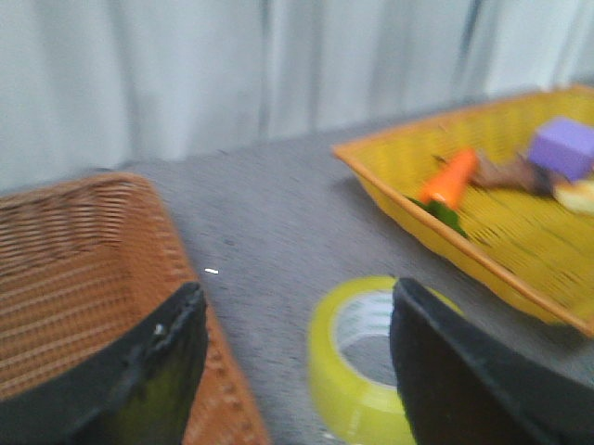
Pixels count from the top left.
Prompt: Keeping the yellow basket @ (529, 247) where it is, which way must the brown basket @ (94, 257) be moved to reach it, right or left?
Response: right

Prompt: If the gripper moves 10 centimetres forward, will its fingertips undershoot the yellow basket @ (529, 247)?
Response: yes

